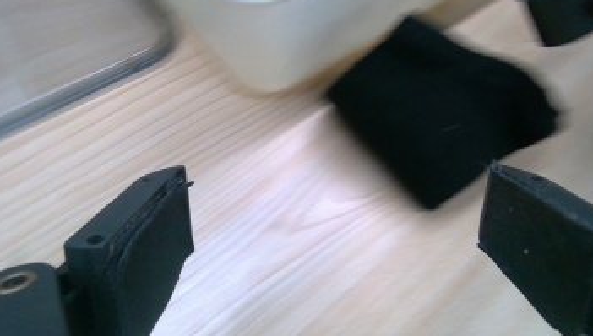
Of the spot at pixel (x=440, y=56) and the spot at pixel (x=4, y=17), the one in front from the camera's view is the spot at pixel (x=440, y=56).
The spot at pixel (x=440, y=56) lies at a distance from the spot at pixel (x=560, y=85) of about 12.1 cm.
When the spot at pixel (x=100, y=144) and the spot at pixel (x=538, y=63) are compared by distance to the camera, the closer is the spot at pixel (x=100, y=144).
The spot at pixel (x=19, y=144) has a depth from the camera of 20.2 cm.
Relative to the camera, the spot at pixel (x=291, y=88) sits at a depth of 23.3 cm.
The photo places the spot at pixel (x=560, y=85) at a depth of 25.0 cm.
